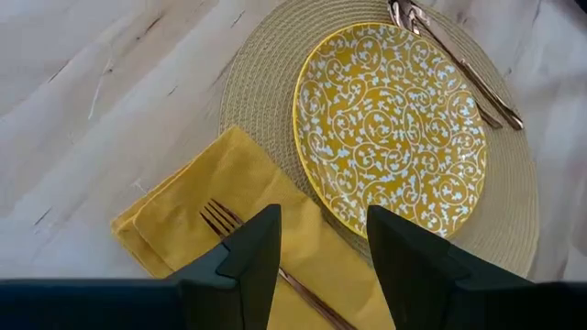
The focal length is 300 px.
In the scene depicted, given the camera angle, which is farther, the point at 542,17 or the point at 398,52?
the point at 542,17

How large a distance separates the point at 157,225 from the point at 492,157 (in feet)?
1.190

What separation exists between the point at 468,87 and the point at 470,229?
0.167 meters

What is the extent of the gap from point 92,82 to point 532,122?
0.497m

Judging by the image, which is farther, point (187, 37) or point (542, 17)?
point (542, 17)

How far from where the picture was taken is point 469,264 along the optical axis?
0.064 metres

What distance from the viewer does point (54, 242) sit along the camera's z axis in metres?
0.198

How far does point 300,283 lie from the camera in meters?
0.237

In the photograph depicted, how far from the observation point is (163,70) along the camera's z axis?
0.240 m

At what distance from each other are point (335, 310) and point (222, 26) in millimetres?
263

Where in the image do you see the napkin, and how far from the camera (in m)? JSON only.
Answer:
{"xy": [197, 230], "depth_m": 0.211}

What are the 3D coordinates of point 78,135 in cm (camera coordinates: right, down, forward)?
(-15.7, -2.4, 21.2)

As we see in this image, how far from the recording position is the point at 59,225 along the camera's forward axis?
200 mm

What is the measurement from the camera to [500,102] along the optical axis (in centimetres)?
36.7

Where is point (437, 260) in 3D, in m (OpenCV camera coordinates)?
(0.031, 0.021, 0.065)

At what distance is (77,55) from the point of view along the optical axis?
0.220m

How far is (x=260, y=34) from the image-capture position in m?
0.274

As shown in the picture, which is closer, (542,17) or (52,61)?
(52,61)
